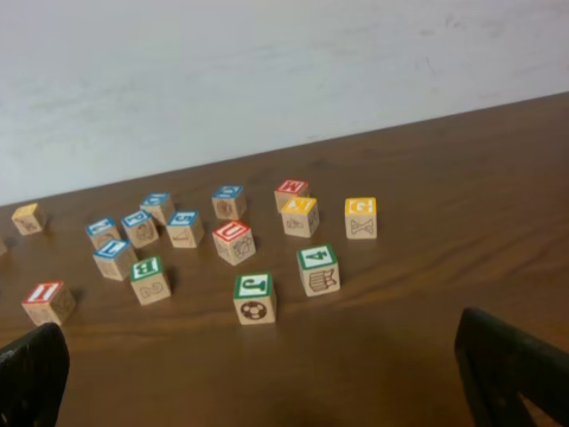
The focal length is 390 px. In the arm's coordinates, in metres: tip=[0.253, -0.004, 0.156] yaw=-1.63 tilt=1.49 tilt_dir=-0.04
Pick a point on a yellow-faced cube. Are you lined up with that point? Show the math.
Yellow-faced cube: at (300, 208)
Where the gripper would land if lowered vertically: below the picture
Offset right in the picture ≈ 0.026 m
Offset up in the picture ≈ 0.288 m
Picture right, in the arm's axes = (cos(yaw), sin(yaw)) = (cos(-1.63), sin(-1.63)) = (-0.059, -0.998)
Picture up, in the arm's axes = (-sin(yaw), cos(yaw)) = (0.998, -0.059)
Move = offset right * picture right + offset up * picture up = 0.026 * (-0.059, -0.998) + 0.288 * (0.998, -0.059) = (0.286, -0.043) m
Goal = tip + move = (0.253, -0.004) + (0.286, -0.043) = (0.539, -0.047) m
Length of the move = sqrt(0.286^2 + (-0.043)^2) = 0.289 m
Lined up (within 0.02 m)? 0.289 >= 0.02, so no
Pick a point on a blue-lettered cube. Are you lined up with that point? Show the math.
Blue-lettered cube: at (142, 235)
Where the gripper would land if lowered vertically: below the picture
Offset right in the picture ≈ -0.159 m
Offset up in the picture ≈ 0.310 m
Picture right, in the arm's axes = (cos(yaw), sin(yaw)) = (cos(-1.63), sin(-1.63)) = (-0.059, -0.998)
Picture up, in the arm's axes = (-sin(yaw), cos(yaw)) = (0.998, -0.059)
Move = offset right * picture right + offset up * picture up = -0.159 * (-0.059, -0.998) + 0.310 * (0.998, -0.059) = (0.319, 0.140) m
Goal = tip + move = (0.253, -0.004) + (0.319, 0.140) = (0.572, 0.136) m
Length of the move = sqrt(0.319^2 + 0.140^2) = 0.348 m
Lined up (within 0.02 m)? 0.348 >= 0.02, so no
